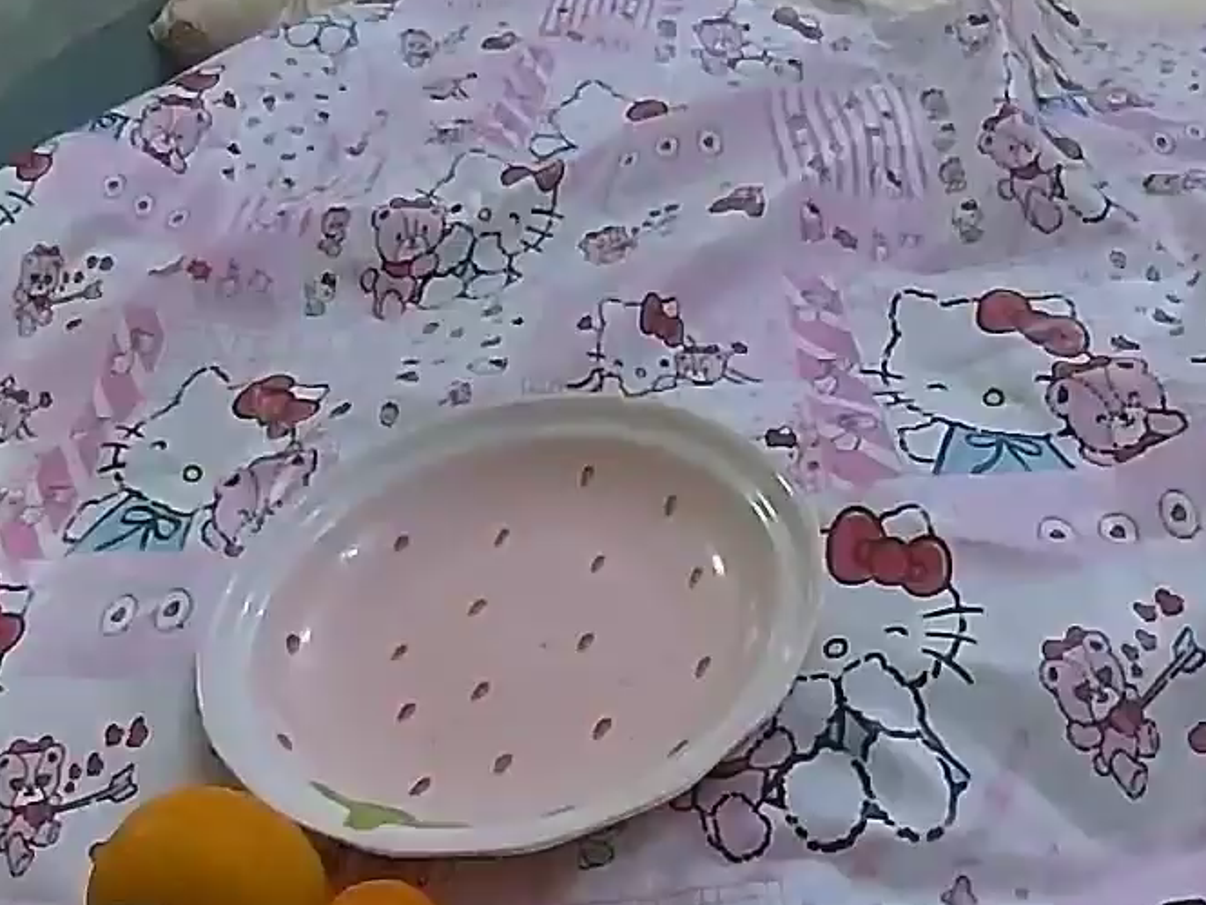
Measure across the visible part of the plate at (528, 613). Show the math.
Real size ≈ 19.8 cm
Opposite edges: (211, 741), (808, 513)
Size in pixels = sqrt((808 - 211)^2 + (741 - 513)^2) = 639 px
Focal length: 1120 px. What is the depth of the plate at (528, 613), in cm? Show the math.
Distance from the camera = focal length * real size / size in pixels = 1120 * 19.8 / 639 = 34.7 cm
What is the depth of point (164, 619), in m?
0.37
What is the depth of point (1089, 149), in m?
0.57
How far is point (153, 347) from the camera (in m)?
0.49
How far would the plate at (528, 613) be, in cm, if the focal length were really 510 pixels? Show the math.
Distance from the camera = focal length * real size / size in pixels = 510 * 19.8 / 639 = 15.8 cm
